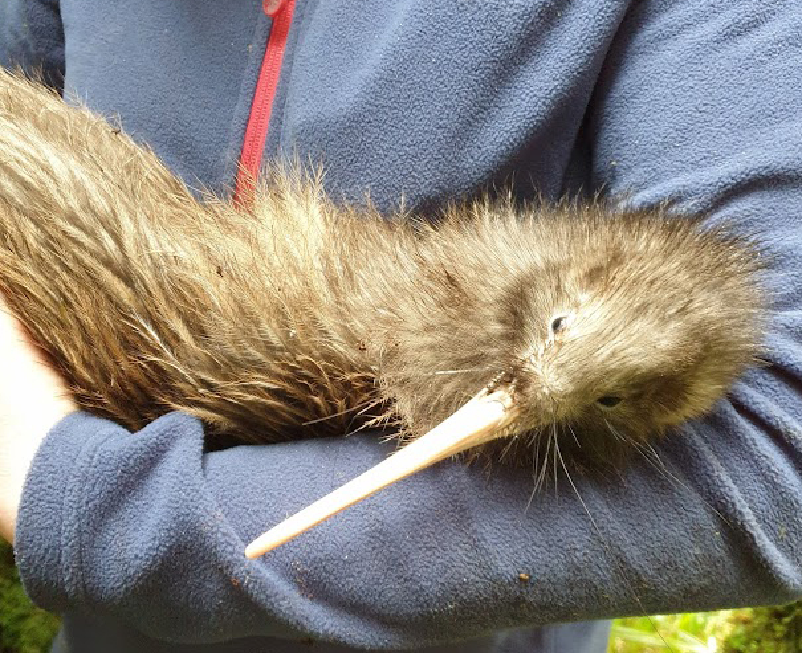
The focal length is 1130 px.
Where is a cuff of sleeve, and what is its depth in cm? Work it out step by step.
Pixel: (57, 509)
Edge pixels: (39, 604), (78, 411)
Size in pixels = √((78 - 39)² + (604 - 411)²) = 197 px
Actual size ≈ 9.5 cm
Distance = focal length · actual size / size in pixels = 1130 · 9.5 / 197 = 54.5 cm
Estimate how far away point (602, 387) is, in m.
0.60
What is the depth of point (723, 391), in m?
0.58
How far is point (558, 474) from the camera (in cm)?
58.3
